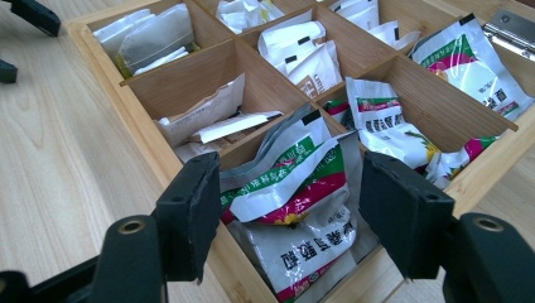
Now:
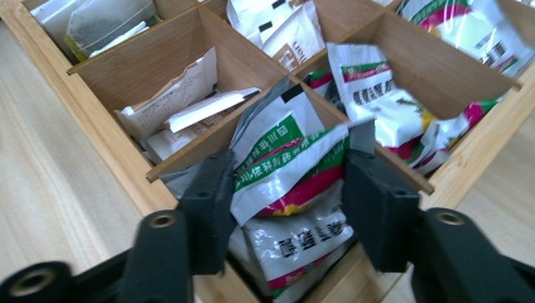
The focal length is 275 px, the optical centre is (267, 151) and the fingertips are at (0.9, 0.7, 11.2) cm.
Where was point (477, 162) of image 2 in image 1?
[475, 190]
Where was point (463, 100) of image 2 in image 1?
[466, 136]
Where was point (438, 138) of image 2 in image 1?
[440, 165]
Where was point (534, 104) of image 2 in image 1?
[529, 143]
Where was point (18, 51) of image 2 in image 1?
[66, 63]
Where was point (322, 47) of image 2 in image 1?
[339, 81]
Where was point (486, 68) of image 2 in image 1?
[488, 110]
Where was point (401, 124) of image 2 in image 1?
[408, 152]
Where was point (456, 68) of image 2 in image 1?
[460, 108]
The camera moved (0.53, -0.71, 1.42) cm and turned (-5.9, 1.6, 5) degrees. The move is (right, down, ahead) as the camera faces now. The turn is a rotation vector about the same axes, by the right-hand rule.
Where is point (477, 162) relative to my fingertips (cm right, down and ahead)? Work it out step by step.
Same point in image 1: (475, 190)
Lens distortion: small
Corrected for the turn = (475, 190) rotated by (5.9, -1.6, -5) degrees = (463, 144)
Shift in y = 144 - 162 = -18 px
Pixels from centre = 144 - 151 = -7 px
Depth = (focal length * move down - pixels from centre * move ahead) / shift = (275 * (-0.71) - (-7) * 1.42) / (-18) = (-195.25 - (-9.94)) / (-18) = -185.31 / (-18) = 10.3 cm
Right of the camera = (x - centre x) * depth / focal length = (477 - 267) * 10.3 / 275 = 7.9 cm
Down from the camera = (y - centre y) * depth / focal length = (162 - 151) * 10.3 / 275 = 0.4 cm
From the fingertips = (right, down, depth) - fingertips = (7.9, 0.4, 10.3) - (0.9, 0.7, 11.2) = (7.0, -0.3, -0.9) cm
Between the fingers? no
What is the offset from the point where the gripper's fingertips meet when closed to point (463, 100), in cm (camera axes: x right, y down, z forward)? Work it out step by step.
Same point in image 1: (466, 136)
Lens distortion: small
Corrected for the turn = (466, 136) rotated by (5.9, -1.6, -5) degrees = (454, 91)
Shift in x = 454 - 463 = -9 px, too small to triangulate
Estimated depth ≈ 13.5 cm
Right of the camera ≈ 9.8 cm
Down from the camera ≈ -2.5 cm
From the fingertips = (right, down, depth) - fingertips = (9.8, -2.5, 13.5) - (0.9, 0.7, 11.2) = (8.9, -3.2, 2.3) cm
Between the fingers? no
